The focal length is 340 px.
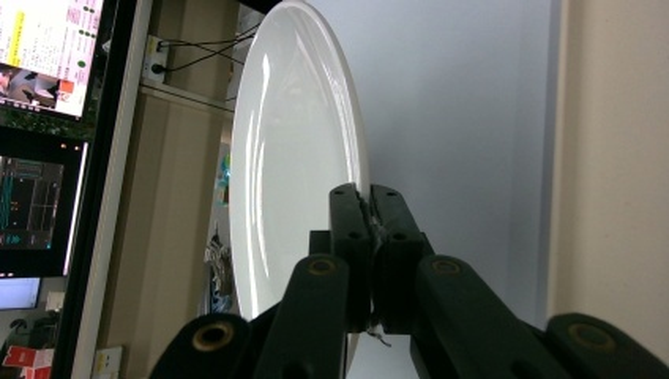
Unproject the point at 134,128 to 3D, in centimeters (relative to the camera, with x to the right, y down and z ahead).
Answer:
(-74.5, -22.8, 126.9)

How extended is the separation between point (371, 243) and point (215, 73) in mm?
1573

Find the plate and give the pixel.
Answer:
(292, 158)

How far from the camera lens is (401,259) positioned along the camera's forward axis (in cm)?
7.9

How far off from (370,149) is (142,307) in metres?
1.339

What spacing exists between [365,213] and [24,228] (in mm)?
1831

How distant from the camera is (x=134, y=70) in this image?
124.5 centimetres

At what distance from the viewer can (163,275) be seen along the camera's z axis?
51.61 inches

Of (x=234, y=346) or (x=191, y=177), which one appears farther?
(x=191, y=177)

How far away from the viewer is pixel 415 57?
22.8 cm

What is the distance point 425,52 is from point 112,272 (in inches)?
53.16

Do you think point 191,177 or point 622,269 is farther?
point 191,177

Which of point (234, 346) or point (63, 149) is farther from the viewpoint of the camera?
point (63, 149)

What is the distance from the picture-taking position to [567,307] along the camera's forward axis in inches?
5.33

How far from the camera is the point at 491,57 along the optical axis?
184mm

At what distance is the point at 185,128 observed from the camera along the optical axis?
138.2cm

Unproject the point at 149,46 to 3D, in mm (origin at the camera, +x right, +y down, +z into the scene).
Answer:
(-717, -554, 1313)

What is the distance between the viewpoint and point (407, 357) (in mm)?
196
